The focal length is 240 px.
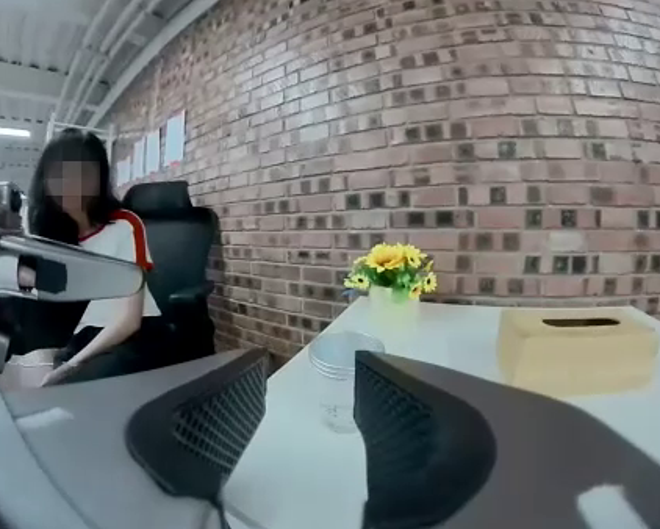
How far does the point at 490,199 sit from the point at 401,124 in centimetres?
30.6

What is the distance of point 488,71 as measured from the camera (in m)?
0.440

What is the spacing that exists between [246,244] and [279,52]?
2.507 feet

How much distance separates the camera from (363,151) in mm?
630

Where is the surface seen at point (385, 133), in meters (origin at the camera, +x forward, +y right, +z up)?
(0.594, 0.160, 0.360)

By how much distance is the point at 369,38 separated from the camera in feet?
1.782

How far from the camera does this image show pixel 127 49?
1097 millimetres

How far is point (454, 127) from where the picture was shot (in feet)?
1.694

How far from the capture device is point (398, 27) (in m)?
0.501

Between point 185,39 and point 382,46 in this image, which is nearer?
point 382,46

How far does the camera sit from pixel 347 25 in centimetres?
55.8

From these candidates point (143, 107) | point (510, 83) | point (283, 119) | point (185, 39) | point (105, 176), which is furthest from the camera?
point (143, 107)

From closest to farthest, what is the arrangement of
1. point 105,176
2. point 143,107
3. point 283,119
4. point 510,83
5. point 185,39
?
point 510,83, point 105,176, point 283,119, point 185,39, point 143,107

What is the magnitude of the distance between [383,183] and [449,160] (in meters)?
0.184

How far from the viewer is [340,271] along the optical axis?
72.3cm

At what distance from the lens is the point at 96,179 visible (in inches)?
17.90

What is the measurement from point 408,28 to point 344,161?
467mm

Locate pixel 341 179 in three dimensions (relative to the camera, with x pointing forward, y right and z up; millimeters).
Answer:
(673, 37, 252)

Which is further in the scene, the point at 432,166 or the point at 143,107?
the point at 143,107

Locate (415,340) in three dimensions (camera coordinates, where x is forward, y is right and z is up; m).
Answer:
(0.414, 0.153, -0.138)

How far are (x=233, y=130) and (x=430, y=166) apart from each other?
760 millimetres

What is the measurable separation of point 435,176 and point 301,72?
57.7 centimetres

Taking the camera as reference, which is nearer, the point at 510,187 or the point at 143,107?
the point at 510,187
